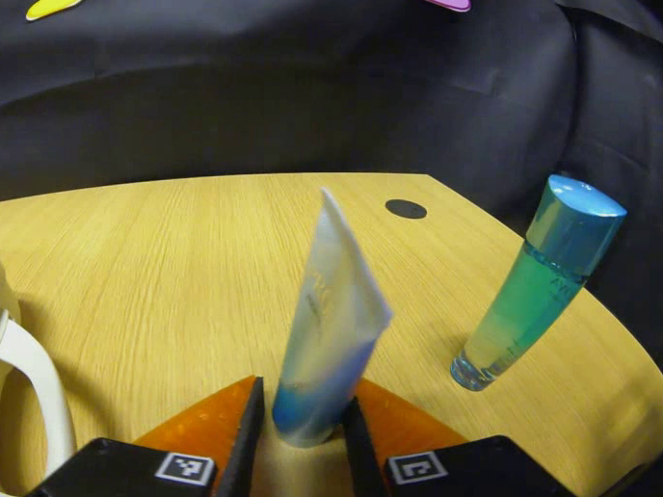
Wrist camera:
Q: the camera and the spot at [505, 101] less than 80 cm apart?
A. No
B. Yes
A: B. Yes
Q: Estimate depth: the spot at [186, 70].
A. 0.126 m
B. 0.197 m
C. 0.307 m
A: C. 0.307 m
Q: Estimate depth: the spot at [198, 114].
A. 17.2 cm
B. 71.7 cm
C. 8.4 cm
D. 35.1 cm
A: D. 35.1 cm
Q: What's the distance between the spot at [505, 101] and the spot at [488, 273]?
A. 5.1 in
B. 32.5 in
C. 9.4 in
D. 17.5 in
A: D. 17.5 in
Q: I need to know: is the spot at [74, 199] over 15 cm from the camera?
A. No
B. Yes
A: B. Yes
